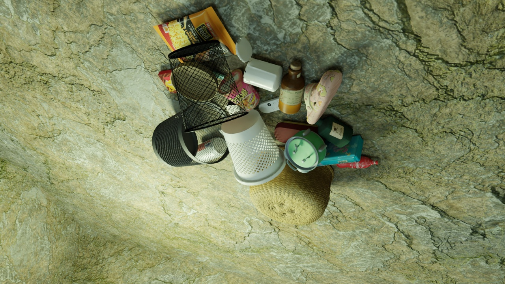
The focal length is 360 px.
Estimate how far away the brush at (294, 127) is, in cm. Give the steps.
Edges: (275, 138), (316, 125)
True span across the view ≈ 14.5 cm
Span in pixels = √((316 − 275)² + (138 − 125)²) = 43 px
Depth = focal length × true span / span in pixels = 360 × 14.5 / 43 = 121.4 cm
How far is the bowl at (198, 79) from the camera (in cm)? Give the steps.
Edges: (172, 81), (217, 81)
True span across the view ≈ 14.2 cm
Span in pixels = 217 − 172 = 45 px
Depth = focal length × true span / span in pixels = 360 × 14.2 / 45 = 113.6 cm
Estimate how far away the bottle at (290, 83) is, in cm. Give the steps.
Edges: (296, 59), (287, 114)
True span across the view ≈ 16.1 cm
Span in pixels = √((296 − 287)² + (114 − 59)²) = 56 px
Depth = focal length × true span / span in pixels = 360 × 16.1 / 56 = 103.5 cm
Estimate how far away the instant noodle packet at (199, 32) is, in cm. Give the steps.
Edges: (154, 28), (226, 29)
True span across the view ≈ 20.7 cm
Span in pixels = √((226 − 154)² + (29 − 28)²) = 72 px
Depth = focal length × true span / span in pixels = 360 × 20.7 / 72 = 103.5 cm
